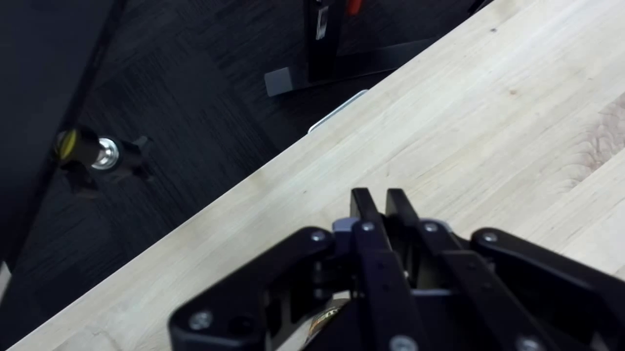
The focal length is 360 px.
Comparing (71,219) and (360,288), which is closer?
(360,288)

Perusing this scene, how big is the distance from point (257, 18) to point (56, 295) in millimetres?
1142

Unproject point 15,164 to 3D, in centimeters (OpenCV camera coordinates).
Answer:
(-11.8, -0.5, 14.1)

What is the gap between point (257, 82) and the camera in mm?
1233

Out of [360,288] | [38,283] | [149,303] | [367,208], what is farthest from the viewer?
[38,283]

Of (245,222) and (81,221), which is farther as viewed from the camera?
(81,221)

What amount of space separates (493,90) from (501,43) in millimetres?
50

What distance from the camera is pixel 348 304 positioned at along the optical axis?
3.72 inches

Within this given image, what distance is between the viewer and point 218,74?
123.4 cm

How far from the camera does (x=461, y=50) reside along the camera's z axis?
0.356m

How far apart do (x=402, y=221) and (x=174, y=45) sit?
130.2cm

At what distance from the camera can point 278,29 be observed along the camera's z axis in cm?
124.6

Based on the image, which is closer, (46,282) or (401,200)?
(401,200)

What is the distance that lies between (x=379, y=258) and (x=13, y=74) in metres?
0.150

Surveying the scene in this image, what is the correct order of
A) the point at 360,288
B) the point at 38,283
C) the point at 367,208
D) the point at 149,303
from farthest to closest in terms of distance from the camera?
1. the point at 38,283
2. the point at 149,303
3. the point at 367,208
4. the point at 360,288

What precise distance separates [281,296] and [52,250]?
1.397m

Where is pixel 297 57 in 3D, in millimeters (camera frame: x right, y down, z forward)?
(-62, -413, 1238)

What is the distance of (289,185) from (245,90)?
0.965 metres

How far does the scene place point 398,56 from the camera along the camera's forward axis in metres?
1.175

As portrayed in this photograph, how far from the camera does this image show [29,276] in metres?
1.176

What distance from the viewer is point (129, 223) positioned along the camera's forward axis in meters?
1.193

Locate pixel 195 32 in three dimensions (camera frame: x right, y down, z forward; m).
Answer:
(-0.415, -0.502, 1.245)

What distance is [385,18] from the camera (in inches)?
48.85
